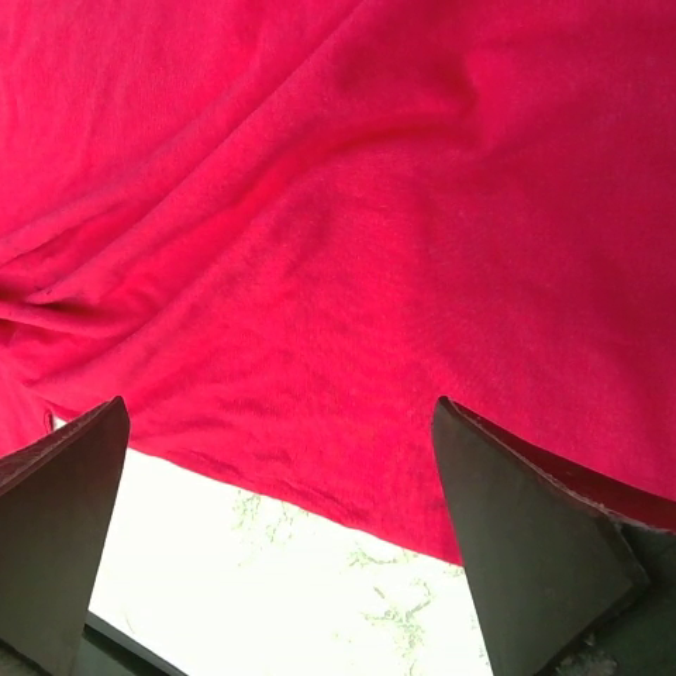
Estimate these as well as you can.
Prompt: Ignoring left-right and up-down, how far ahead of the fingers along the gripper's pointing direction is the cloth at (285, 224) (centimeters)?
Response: 9.1 cm

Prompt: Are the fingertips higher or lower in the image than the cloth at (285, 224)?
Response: lower

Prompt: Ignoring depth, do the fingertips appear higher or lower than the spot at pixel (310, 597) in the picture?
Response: higher

